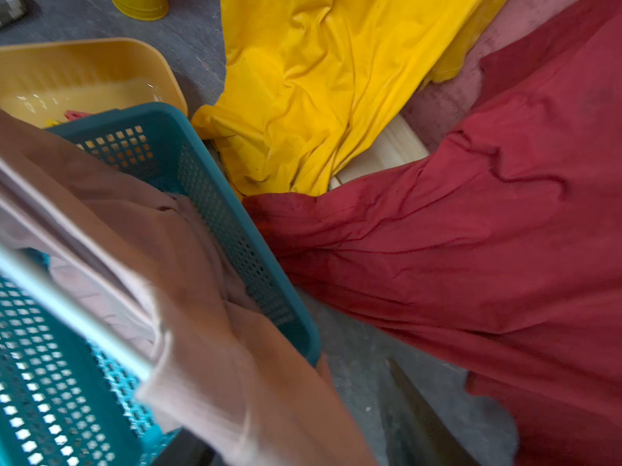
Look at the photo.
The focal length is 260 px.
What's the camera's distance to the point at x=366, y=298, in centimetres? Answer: 41.4 centimetres.
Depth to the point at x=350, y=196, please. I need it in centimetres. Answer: 40.0 centimetres.
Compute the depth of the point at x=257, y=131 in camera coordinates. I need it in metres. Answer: 0.433 metres.
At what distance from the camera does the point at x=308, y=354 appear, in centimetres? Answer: 29.1 centimetres.
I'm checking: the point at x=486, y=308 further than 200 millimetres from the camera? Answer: Yes.
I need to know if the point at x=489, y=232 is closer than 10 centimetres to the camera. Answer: No.
